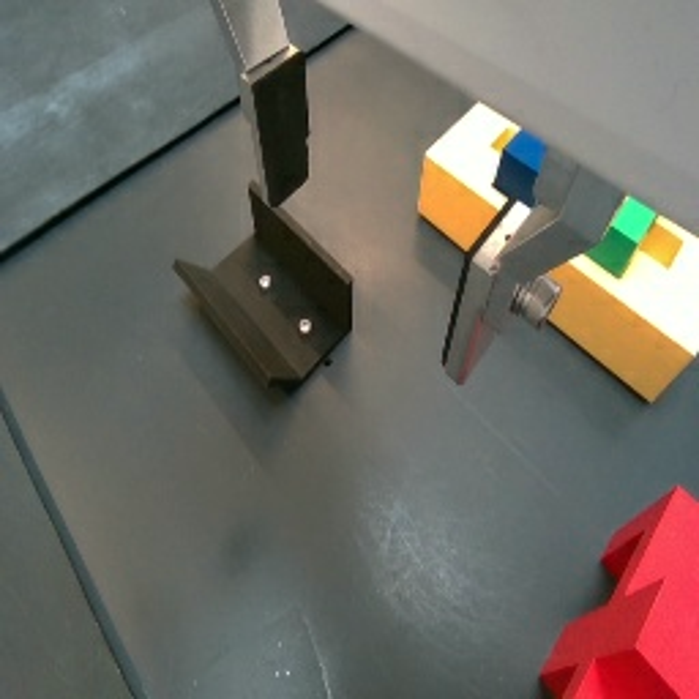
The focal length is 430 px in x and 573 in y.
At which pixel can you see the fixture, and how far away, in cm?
(274,296), 36.7 cm

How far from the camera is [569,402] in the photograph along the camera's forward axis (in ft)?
1.084

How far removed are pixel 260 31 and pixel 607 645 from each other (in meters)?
0.241

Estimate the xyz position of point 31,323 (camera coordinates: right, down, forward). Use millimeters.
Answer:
(-265, -16, 360)

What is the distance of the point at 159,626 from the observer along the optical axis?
0.865 ft

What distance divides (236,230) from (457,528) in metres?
0.279

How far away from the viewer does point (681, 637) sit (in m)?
0.172

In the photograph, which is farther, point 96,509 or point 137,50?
point 137,50

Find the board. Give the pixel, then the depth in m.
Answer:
[623,320], 0.309 m

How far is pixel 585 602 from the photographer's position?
27.0 centimetres

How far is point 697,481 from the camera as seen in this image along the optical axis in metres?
0.304

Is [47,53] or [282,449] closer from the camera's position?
[282,449]

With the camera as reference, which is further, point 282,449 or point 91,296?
point 91,296

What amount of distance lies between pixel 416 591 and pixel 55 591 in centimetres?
22.2

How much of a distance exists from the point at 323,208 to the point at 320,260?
10.2cm

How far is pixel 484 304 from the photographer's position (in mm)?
117

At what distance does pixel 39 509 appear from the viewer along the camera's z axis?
284mm

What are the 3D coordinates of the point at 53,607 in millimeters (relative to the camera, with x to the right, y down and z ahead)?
(-170, 115, 249)

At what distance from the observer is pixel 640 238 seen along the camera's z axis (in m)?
0.292
